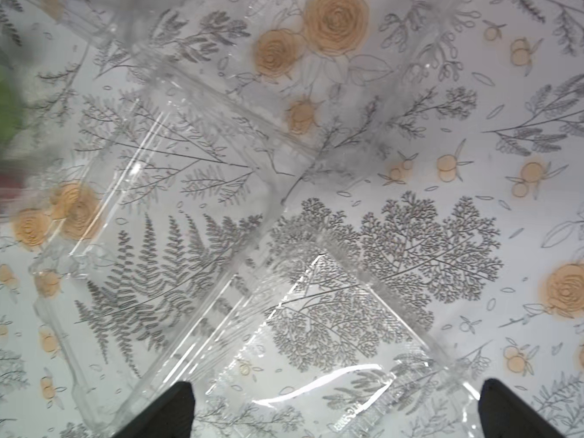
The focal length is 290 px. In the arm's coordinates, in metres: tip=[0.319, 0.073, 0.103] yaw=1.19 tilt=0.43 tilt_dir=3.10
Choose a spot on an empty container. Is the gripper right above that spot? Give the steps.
Empty container: at (318, 328)
Spot straight below the gripper: (355, 305)
Offset right in the picture ≈ -0.024 m
Offset up in the picture ≈ -0.016 m
Picture right, in the arm's axes = (cos(yaw), sin(yaw)) = (cos(1.19), sin(1.19)) = (0.372, 0.928)
Picture up, in the arm's axes = (-sin(yaw), cos(yaw)) = (-0.928, 0.372)
Move = offset right * picture right + offset up * picture up = -0.024 * (0.372, 0.928) + (-0.016) * (-0.928, 0.372) = (0.006, -0.028) m
New position = tip + move = (0.319, 0.073) + (0.006, -0.028) = (0.325, 0.045) m
Distance to move = sqrt(0.006^2 + (-0.028)^2) = 0.029 m
Lined up (within 0.02 m)? 0.029 >= 0.02, so no
